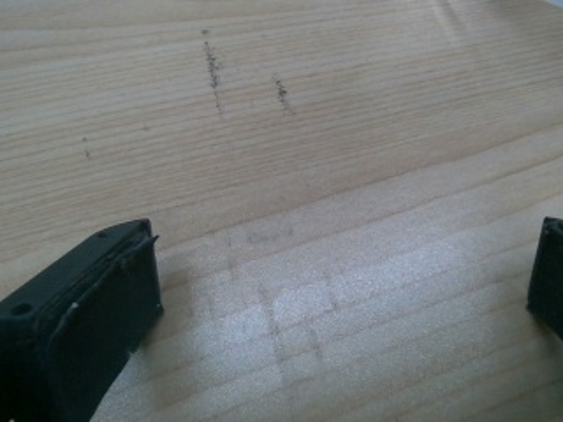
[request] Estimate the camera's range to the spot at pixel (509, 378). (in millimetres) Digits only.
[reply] 87
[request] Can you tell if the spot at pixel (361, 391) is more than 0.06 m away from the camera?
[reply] yes
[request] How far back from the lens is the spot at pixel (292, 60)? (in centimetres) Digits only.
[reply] 13.6
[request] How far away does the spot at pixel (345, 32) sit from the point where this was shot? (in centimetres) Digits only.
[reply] 14.2
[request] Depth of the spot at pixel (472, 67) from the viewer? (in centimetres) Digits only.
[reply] 13.2
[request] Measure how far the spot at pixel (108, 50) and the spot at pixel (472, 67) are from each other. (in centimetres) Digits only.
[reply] 13.2
